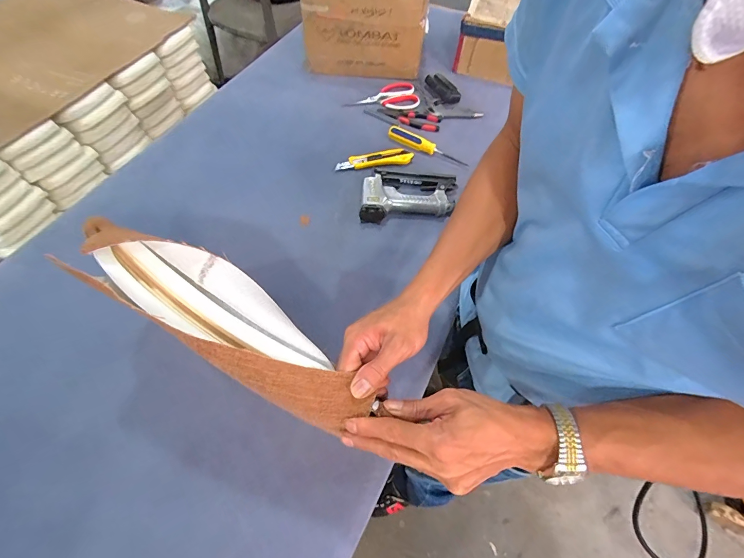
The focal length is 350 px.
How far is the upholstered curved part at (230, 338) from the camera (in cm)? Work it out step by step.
Endpoints: (84, 225), (370, 410)
Physical size ~ 34.1 cm
Size in the image = sqrt((370 - 84)**2 + (410 - 225)**2) = 341 px
Distance = focal length * physical size / size in the image = 350 * 34.1 / 341 = 35.0 cm
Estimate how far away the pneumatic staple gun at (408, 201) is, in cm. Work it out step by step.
Endpoints: (361, 195), (455, 203)
Physical size ~ 18.9 cm
Size in the image = sqrt((455 - 361)**2 + (203 - 195)**2) = 94 px
Distance = focal length * physical size / size in the image = 350 * 18.9 / 94 = 70.4 cm
